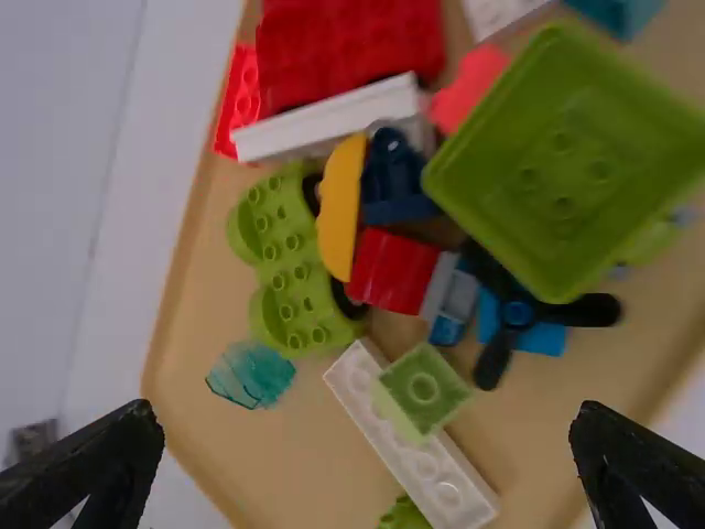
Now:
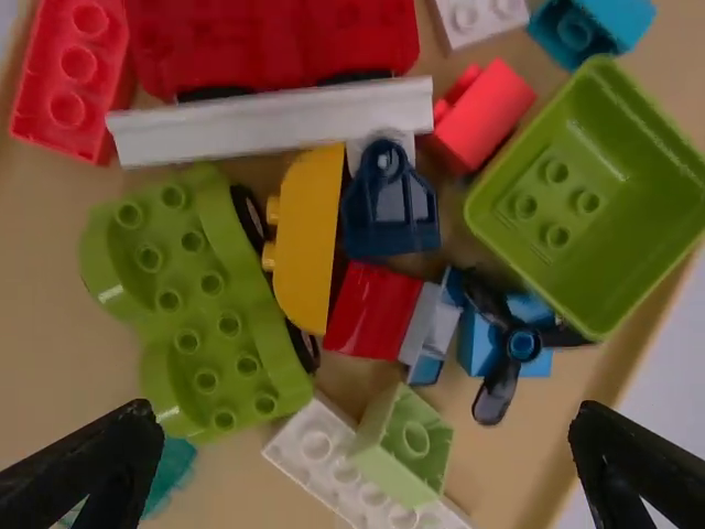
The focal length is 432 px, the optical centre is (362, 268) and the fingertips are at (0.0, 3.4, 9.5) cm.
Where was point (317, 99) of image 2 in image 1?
[341, 101]
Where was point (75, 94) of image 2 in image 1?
[240, 122]
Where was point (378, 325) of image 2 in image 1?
[393, 282]
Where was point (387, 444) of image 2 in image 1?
[386, 382]
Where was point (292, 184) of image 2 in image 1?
[330, 168]
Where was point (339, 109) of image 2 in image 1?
[355, 107]
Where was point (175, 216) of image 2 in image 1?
[274, 195]
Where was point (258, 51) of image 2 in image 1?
[322, 73]
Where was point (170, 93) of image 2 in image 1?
[270, 111]
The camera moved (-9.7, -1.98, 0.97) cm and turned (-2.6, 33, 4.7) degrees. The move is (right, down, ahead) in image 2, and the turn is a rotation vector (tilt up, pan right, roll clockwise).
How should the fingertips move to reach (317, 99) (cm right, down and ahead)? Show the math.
In image 1: (341, 101)
Lens distortion: small
Corrected for the turn = (341, 101) rotated by (2.6, -33, -4.7) degrees = (26, 48)
Disparity in x = 26 − 317 = -291 px
Pixels from centre = 26 − 362 = -336 px
Depth = (focal length × move right − pixels from centre × move ahead) ÷ disparity = (432 × (-9.7) − (-336) × 0.97) ÷ (-291) = (-4190.4 − (-325.92)) ÷ (-291) = -3864.48 ÷ (-291) = 13.3 cm
Right of the camera = (x − centre x) × depth ÷ focal length = (317 − 362) × 13.3 ÷ 432 = -1.4 cm
Down from the camera = (y − centre y) × depth ÷ focal length = (99 − 268) × 13.3 ÷ 432 = -5.2 cm
Offset = (right, down, depth) − fingertips = (-1.4, -5.2, 13.3) − (0.0, 3.4, 9.5) = (-1.4, -8.6, 3.8) cm
If I closed now, would that point be between the fingertips? no
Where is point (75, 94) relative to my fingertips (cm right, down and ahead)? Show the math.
In image 1: (240, 122)
Lens distortion: small
Corrected for the turn = (240, 122) rotated by (2.6, -33, -4.7) degrees = (-162, 52)
Disparity in x = -162 − 75 = -237 px
Pixels from centre = -162 − 362 = -524 px
Depth = (focal length × move right − pixels from centre × move ahead) ÷ disparity = (432 × (-9.7) − (-524) × 0.97) ÷ (-237) = (-4190.4 − (-508.28)) ÷ (-237) = -3682.12 ÷ (-237) = 15.5 cm
Right of the camera ≈ -10.4 cm
Down from the camera ≈ -6.4 cm
Offset = (right, down, depth) − fingertips = (-10.4, -6.4, 15.5) − (0.0, 3.4, 9.5) = (-10.4, -9.8, 6.0) cm
If I closed now, would that point be between the fingertips? no
